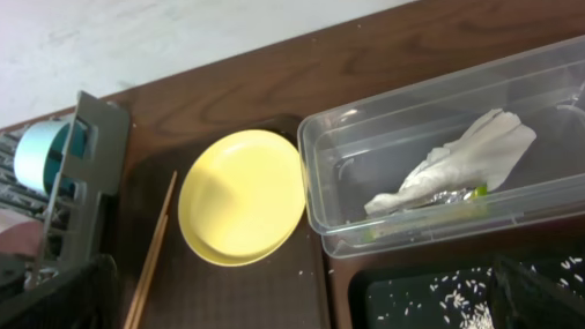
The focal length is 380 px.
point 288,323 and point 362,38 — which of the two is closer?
point 288,323

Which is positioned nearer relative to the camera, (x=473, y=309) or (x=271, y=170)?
(x=473, y=309)

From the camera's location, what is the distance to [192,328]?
0.462 m

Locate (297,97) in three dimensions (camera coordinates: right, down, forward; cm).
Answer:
(0.8, -9.9, 54.9)

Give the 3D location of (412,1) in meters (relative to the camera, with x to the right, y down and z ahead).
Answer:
(0.178, -0.243, 0.546)

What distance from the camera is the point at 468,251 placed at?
1.268ft

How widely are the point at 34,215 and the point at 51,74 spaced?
240 mm

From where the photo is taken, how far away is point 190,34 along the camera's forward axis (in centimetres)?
58.4

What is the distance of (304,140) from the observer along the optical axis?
39.5 cm

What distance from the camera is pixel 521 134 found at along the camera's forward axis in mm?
397

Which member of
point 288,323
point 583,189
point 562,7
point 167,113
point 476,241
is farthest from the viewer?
point 167,113

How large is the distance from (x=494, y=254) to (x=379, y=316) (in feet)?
0.435

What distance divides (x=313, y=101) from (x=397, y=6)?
194 millimetres

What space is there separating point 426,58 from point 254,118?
25.5 cm

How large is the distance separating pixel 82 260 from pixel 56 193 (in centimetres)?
9.8

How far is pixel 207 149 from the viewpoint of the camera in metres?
0.540

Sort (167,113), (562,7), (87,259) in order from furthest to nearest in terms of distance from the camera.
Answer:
(167,113)
(87,259)
(562,7)

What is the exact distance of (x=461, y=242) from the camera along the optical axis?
1.285ft

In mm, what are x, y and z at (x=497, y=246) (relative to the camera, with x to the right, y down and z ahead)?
(208, 83, 378)

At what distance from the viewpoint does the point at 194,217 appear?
1.707ft

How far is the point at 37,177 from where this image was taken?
0.508 metres

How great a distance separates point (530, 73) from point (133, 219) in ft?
1.774

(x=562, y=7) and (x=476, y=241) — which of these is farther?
(x=562, y=7)
